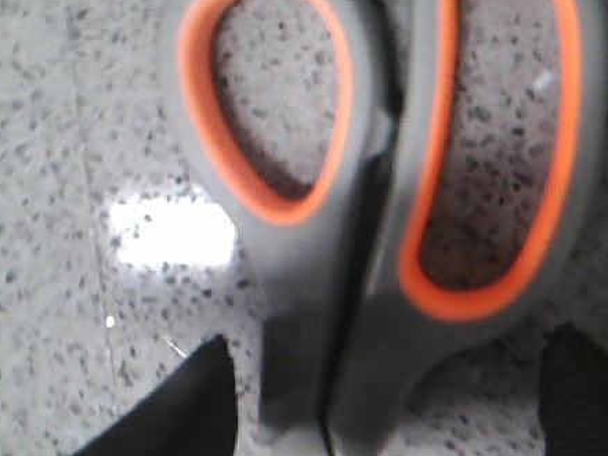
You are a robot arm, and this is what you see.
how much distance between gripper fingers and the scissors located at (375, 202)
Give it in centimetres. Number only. 3.2
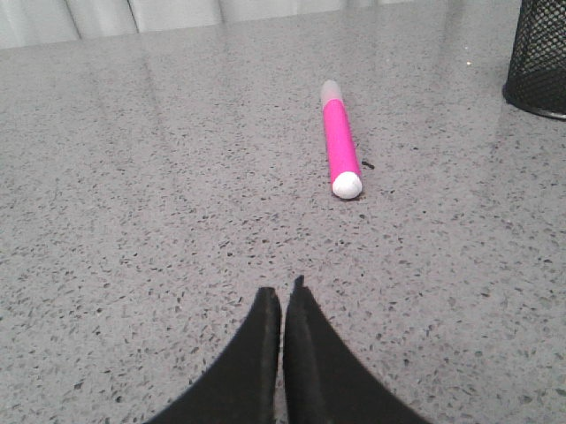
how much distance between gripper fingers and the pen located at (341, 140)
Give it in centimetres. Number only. 15.9
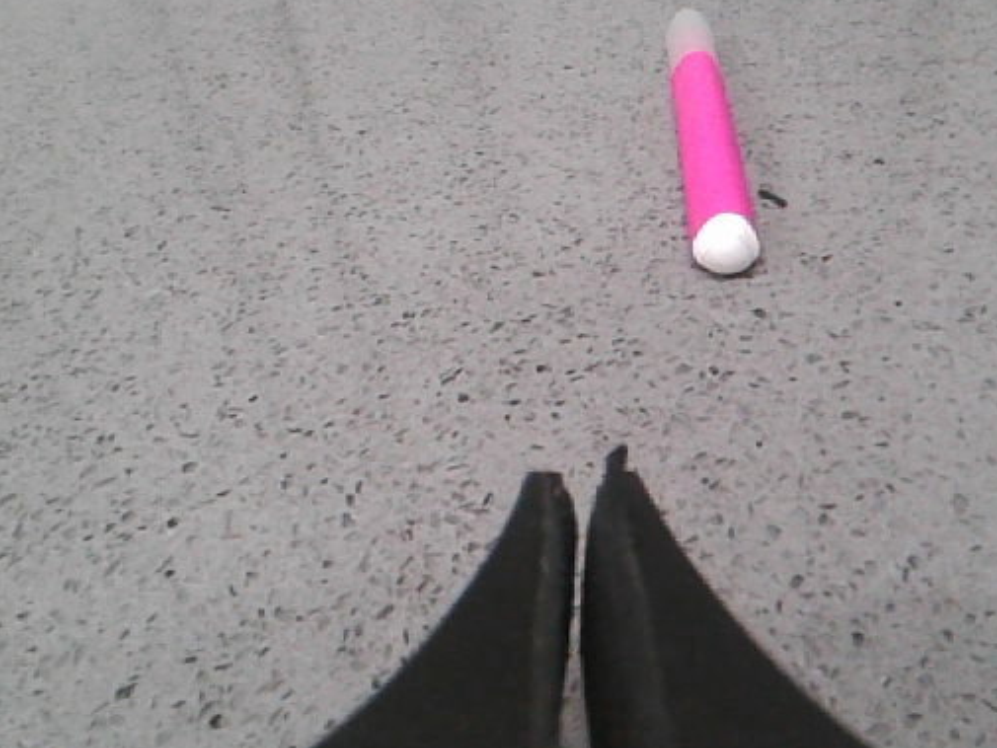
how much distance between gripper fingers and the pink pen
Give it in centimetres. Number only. 16.0
